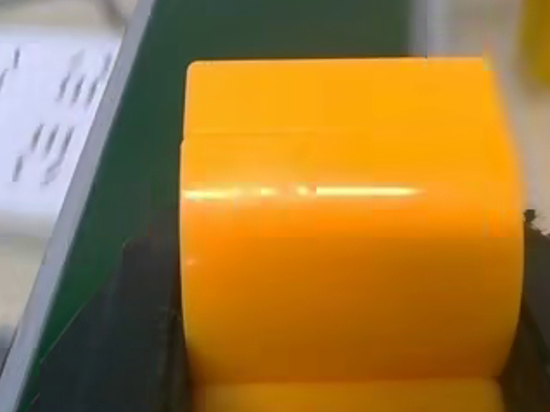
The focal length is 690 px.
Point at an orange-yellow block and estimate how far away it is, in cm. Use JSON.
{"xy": [351, 189], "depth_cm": 6.6}
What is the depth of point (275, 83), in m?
0.079
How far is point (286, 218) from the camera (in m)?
0.066
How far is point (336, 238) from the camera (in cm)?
6.6
